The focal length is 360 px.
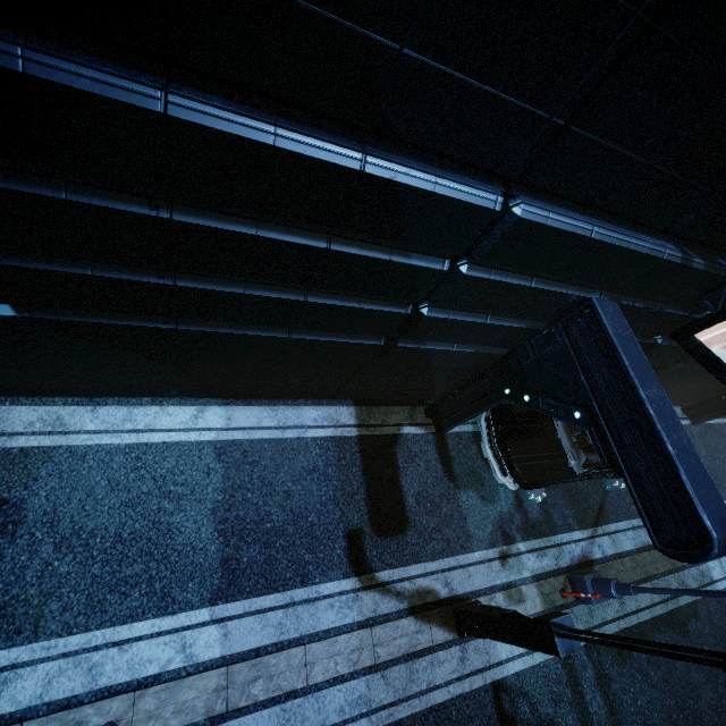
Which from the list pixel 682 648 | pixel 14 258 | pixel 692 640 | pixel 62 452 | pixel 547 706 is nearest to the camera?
pixel 14 258

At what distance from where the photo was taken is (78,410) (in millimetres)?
6535

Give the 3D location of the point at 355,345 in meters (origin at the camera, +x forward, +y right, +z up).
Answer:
(5.90, -0.12, 0.29)

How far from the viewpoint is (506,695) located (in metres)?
7.14

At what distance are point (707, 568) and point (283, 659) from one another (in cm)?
1276

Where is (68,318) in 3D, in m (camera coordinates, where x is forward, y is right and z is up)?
(4.30, -3.49, 0.53)

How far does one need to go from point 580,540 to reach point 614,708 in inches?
130

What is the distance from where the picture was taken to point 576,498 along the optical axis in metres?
10.2

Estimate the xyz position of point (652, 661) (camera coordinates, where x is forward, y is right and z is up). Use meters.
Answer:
(8.75, 6.99, -7.21)

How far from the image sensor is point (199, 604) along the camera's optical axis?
596 cm

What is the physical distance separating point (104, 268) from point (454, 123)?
3.66 meters

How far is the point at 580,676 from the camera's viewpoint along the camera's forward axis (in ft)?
25.9

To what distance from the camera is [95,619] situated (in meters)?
5.41

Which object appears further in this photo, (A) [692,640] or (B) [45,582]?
(A) [692,640]

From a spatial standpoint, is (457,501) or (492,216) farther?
(457,501)

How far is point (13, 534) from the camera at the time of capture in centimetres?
548

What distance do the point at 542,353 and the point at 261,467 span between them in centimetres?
572

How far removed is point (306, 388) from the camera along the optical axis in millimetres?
7758

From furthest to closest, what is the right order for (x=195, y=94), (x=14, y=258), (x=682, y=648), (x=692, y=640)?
(x=692, y=640)
(x=682, y=648)
(x=14, y=258)
(x=195, y=94)

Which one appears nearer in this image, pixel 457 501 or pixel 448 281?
pixel 448 281

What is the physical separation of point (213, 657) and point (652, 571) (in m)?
11.3

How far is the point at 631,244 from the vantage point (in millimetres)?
4629

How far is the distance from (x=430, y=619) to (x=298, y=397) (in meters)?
5.23
